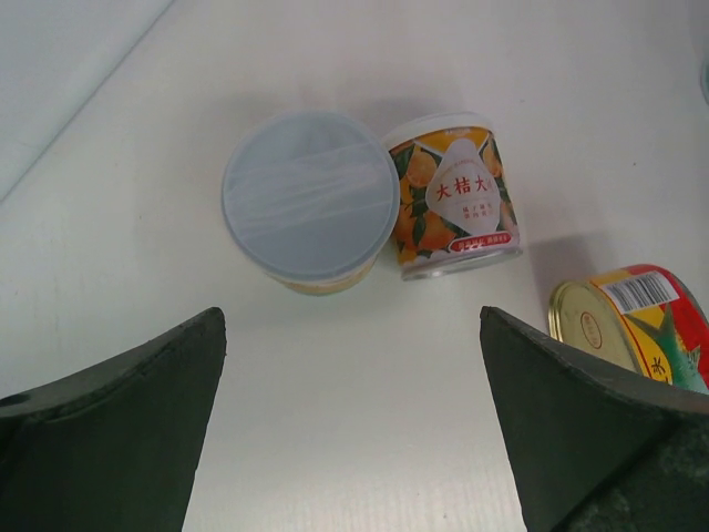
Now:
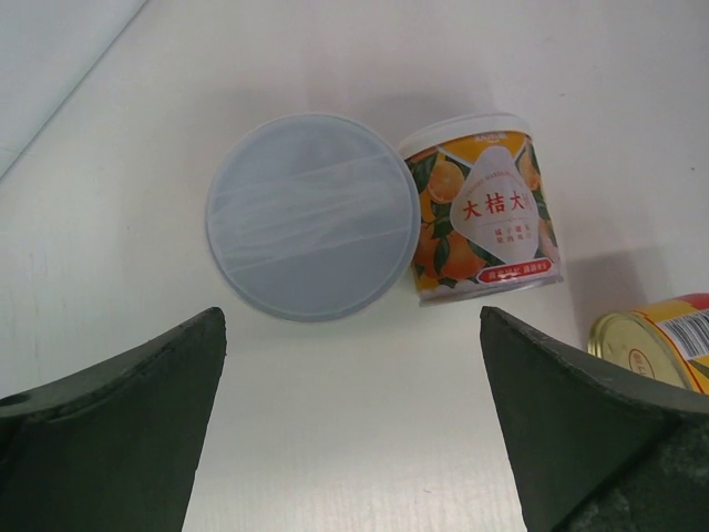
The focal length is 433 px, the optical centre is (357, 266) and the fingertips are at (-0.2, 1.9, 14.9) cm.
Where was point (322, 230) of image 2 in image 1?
[319, 203]
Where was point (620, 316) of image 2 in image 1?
[574, 284]
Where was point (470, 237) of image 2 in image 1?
[442, 214]
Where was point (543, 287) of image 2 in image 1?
[508, 261]
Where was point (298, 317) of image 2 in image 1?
[298, 276]
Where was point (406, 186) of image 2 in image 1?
[387, 168]
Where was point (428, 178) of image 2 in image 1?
[406, 167]
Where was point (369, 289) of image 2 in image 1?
[359, 252]
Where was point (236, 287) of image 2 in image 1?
[247, 251]
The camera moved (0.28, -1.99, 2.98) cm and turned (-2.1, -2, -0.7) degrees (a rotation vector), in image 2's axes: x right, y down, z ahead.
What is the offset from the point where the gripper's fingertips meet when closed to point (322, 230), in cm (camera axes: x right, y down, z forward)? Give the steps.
In image 1: (319, 203)
Lens distortion: small
Without the rotation = (319, 203) rotated by (2.1, 2, 0.7) degrees = (335, 187)
Parallax in y = 187 − 230 = -43 px
Pixels from centre = 187 − 266 = -79 px
Depth = (focal length × move down − pixels from centre × move ahead) ÷ parallax = (433 × (-1.99) − (-79) × 2.98) ÷ (-43) = (-861.67 − (-235.42)) ÷ (-43) = -626.25 ÷ (-43) = 14.6 cm
Right of the camera = (x − centre x) × depth ÷ focal length = (322 − 357) × 14.6 ÷ 433 = -1.2 cm
Down from the camera = (y − centre y) × depth ÷ focal length = (230 − 266) × 14.6 ÷ 433 = -1.2 cm
Offset = (right, down, depth) − fingertips = (-1.2, -1.2, 14.6) − (-0.2, 1.9, 14.9) = (-1.0, -3.1, -0.3) cm
Between the fingers? no
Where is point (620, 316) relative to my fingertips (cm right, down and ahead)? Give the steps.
In image 1: (574, 284)
Lens distortion: small
Without the rotation = (574, 284) rotated by (2.1, 2, 0.7) degrees = (593, 271)
Parallax in y = 271 − 316 = -45 px
Pixels from centre = 271 − 266 = 5 px
Depth = (focal length × move down − pixels from centre × move ahead) ÷ parallax = (433 × (-1.99) − 5 × 2.98) ÷ (-45) = (-861.67 − 14.9) ÷ (-45) = -876.57 ÷ (-45) = 19.5 cm
Right of the camera ≈ 12.0 cm
Down from the camera ≈ 2.3 cm
Offset = (right, down, depth) − fingertips = (12.0, 2.3, 19.5) − (-0.2, 1.9, 14.9) = (12.2, 0.4, 4.6) cm
Between the fingers? no
